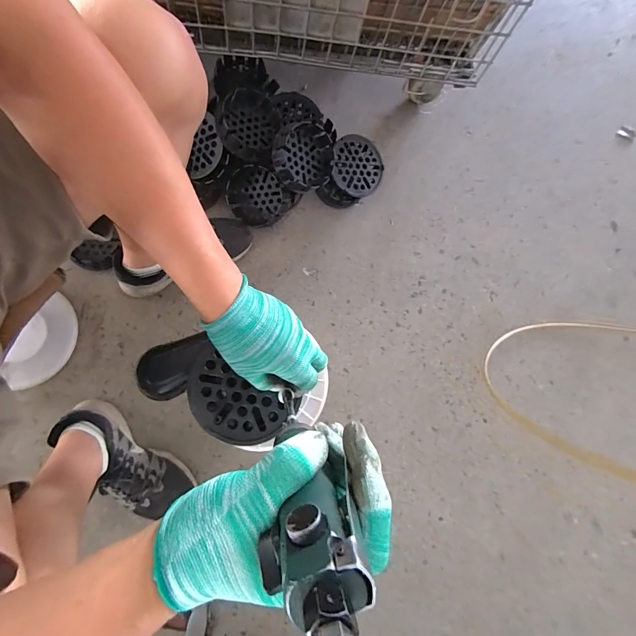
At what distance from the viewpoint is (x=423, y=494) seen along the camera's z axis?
71.5cm

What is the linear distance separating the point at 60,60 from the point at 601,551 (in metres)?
1.046

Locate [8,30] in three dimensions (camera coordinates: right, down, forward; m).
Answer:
(-0.181, -0.168, 0.173)

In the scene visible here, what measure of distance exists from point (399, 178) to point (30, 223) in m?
0.745

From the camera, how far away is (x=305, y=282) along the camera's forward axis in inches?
29.85

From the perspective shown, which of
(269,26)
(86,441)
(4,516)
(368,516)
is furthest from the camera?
(269,26)

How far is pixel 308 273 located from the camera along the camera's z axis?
2.498ft

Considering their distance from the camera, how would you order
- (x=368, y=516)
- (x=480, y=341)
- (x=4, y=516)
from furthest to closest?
(x=480, y=341)
(x=4, y=516)
(x=368, y=516)

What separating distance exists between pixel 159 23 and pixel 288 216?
511mm

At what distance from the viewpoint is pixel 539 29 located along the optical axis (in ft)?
3.028

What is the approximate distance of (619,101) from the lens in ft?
3.032

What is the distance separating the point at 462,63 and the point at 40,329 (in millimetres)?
982

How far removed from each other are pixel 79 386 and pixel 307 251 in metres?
0.550

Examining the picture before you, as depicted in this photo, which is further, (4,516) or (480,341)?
(480,341)

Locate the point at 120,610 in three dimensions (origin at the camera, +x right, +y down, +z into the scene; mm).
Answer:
(-113, 164, 190)

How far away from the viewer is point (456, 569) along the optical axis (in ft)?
2.321

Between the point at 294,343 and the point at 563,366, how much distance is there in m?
0.728

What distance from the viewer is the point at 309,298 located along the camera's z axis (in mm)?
755

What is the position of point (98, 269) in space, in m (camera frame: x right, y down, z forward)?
(-0.468, -0.105, 0.673)

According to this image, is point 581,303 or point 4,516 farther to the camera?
point 581,303

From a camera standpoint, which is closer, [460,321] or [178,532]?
[178,532]

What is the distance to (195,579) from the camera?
0.639 ft

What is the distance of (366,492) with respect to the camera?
0.198m
